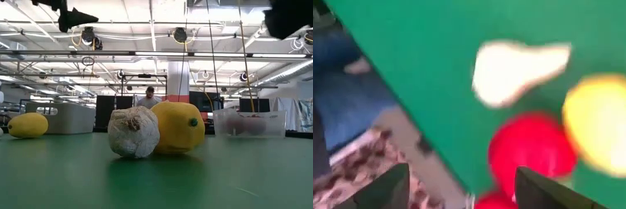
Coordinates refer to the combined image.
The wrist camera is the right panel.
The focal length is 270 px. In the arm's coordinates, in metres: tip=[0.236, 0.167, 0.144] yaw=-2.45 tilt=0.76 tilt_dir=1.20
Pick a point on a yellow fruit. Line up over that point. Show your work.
Yellow fruit: at (618, 127)
Spot straight below the gripper: (579, 57)
Error right in the picture ≈ 0.042 m
Error up in the picture ≈ -0.019 m
Picture right, in the arm's axes = (cos(yaw), sin(yaw)) = (cos(-2.45), sin(-2.45)) = (-0.770, -0.638)
Picture up, in the arm's axes = (-sin(yaw), cos(yaw)) = (0.638, -0.770)
Move = error right × picture right + error up × picture up = 0.042 × (-0.770, -0.638) + (-0.019) × (0.638, -0.770) = (-0.044, -0.012) m
Target = tip + move = (0.236, 0.167) + (-0.044, -0.012) = (0.192, 0.155) m
Length of the move = √((-0.044)² + (-0.012)²) = 0.046 m
Already lined up (within 0.02 m)? 0.046 ≥ 0.02, so no
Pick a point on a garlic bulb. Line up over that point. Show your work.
Garlic bulb: at (517, 70)
Spot straight below the gripper: (579, 57)
Error right in the picture ≈ -0.032 m
Error up in the picture ≈ -0.009 m
Picture right, in the arm's axes = (cos(yaw), sin(yaw)) = (cos(-2.45), sin(-2.45)) = (-0.770, -0.638)
Picture up, in the arm's axes = (-sin(yaw), cos(yaw)) = (0.638, -0.770)
Move = error right × picture right + error up × picture up = -0.032 × (-0.770, -0.638) + (-0.009) × (0.638, -0.770) = (0.019, 0.027) m
Target = tip + move = (0.236, 0.167) + (0.019, 0.027) = (0.255, 0.194) m
Length of the move = √(0.019² + 0.027²) = 0.033 m
Already lined up (within 0.02 m)? 0.033 ≥ 0.02, so no
